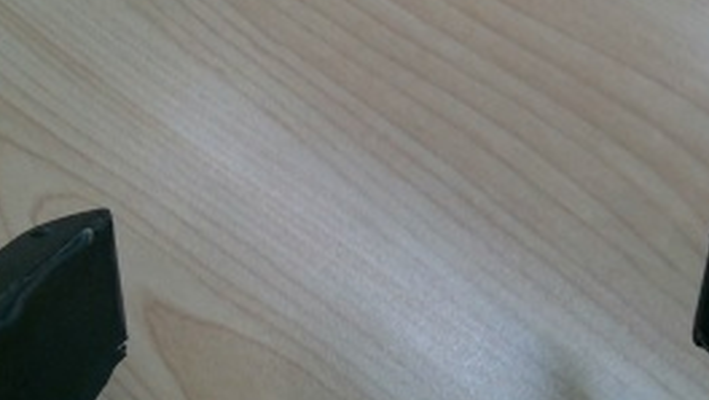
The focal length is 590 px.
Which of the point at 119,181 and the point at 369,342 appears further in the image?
the point at 119,181

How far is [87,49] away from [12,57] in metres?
0.022

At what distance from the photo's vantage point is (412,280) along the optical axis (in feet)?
0.442

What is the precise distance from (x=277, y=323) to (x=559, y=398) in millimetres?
62

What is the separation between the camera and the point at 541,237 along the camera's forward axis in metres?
0.139

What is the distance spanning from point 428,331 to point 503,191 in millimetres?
41

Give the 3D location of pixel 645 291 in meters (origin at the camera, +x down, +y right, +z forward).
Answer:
(0.021, 0.066, 0.132)

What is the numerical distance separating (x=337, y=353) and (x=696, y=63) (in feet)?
0.421

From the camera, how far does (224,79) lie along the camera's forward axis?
0.538 feet

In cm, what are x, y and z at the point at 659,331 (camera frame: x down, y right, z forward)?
(2.9, 6.7, 12.8)

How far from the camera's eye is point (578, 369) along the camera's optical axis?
12.5cm

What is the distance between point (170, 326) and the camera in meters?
0.131

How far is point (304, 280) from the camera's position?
136mm

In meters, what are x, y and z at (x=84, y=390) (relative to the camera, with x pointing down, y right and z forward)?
(0.025, -0.036, 0.077)

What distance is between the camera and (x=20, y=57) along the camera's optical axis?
0.170 metres

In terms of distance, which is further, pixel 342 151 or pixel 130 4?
pixel 130 4

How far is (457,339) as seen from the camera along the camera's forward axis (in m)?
0.128

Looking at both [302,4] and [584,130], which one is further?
[302,4]

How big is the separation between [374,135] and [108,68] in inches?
3.14

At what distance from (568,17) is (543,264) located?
0.080 m

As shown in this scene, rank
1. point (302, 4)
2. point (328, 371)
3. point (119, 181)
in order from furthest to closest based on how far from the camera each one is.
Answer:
point (302, 4) > point (119, 181) > point (328, 371)

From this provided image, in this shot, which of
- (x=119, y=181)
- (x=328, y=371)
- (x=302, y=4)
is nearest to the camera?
(x=328, y=371)

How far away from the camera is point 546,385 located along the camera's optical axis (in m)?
0.123
